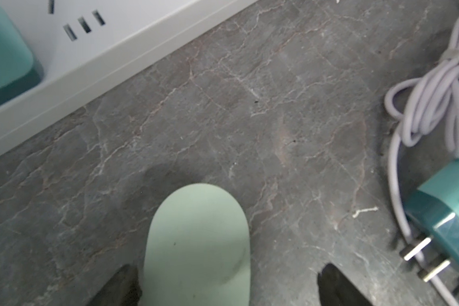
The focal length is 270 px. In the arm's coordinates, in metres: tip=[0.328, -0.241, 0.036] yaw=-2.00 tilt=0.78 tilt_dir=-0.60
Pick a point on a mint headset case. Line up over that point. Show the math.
Mint headset case: pixel (195, 265)
Going straight down, the gripper lands at: (225, 270)
Offset right in the picture ≈ -0.012 m
Offset up in the picture ≈ 0.002 m
Picture right, in the arm's axes = (cos(yaw), sin(yaw)) = (cos(-2.00), sin(-2.00)) = (-0.416, -0.909)
Picture up, in the arm's axes = (-sin(yaw), cos(yaw)) = (0.909, -0.416)
Move = offset right × picture right + offset up × picture up = -0.012 × (-0.416, -0.909) + 0.002 × (0.909, -0.416) = (0.007, 0.010) m
Target = tip + move = (0.328, -0.241) + (0.007, 0.010) = (0.335, -0.231) m
Distance to move = √(0.007² + 0.010²) = 0.012 m
Lined up before moving (within 0.02 m)? 0.012 < 0.02, so yes
